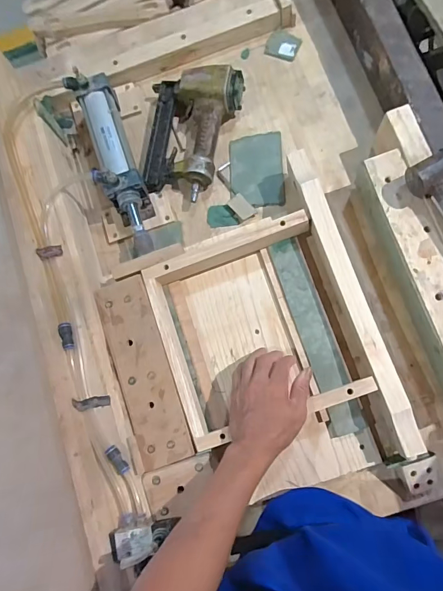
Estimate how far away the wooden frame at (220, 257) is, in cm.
57.6
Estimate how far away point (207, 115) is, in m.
0.621
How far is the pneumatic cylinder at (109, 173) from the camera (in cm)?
62.9
